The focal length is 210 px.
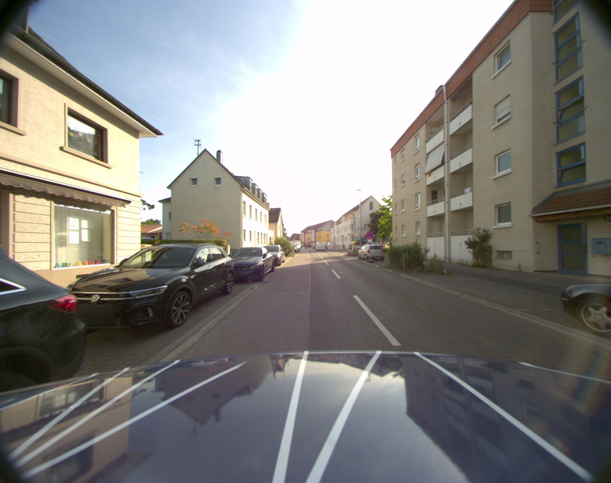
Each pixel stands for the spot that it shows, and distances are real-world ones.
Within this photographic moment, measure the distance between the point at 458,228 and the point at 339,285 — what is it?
40.2ft

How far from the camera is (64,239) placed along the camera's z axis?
744cm

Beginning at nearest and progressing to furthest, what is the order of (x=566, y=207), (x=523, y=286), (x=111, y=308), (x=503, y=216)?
(x=111, y=308)
(x=523, y=286)
(x=566, y=207)
(x=503, y=216)

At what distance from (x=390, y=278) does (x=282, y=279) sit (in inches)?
214

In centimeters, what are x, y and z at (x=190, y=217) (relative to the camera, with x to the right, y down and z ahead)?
(-1312, -298, 2414)

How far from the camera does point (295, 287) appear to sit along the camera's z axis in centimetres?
805

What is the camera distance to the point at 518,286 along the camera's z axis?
823 centimetres

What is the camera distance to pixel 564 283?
8627 millimetres

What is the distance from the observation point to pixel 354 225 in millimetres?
53987

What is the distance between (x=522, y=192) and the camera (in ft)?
33.9

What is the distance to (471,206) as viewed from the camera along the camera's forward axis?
1356 centimetres

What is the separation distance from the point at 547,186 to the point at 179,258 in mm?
15043

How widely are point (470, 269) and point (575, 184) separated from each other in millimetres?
5940

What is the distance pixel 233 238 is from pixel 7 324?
23.3m

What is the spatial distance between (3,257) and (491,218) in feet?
64.2

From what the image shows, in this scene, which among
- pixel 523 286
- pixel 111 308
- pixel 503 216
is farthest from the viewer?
pixel 503 216

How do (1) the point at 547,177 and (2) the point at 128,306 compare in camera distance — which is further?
(1) the point at 547,177

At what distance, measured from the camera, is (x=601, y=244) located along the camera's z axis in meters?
8.23

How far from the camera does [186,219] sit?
951 inches

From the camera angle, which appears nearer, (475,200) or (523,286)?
(523,286)

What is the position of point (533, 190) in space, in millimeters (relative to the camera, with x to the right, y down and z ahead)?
(10419, -2459, 9846)

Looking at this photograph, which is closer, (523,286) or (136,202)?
(523,286)

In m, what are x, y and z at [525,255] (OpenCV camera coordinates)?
(10.36, 0.55, 10.18)
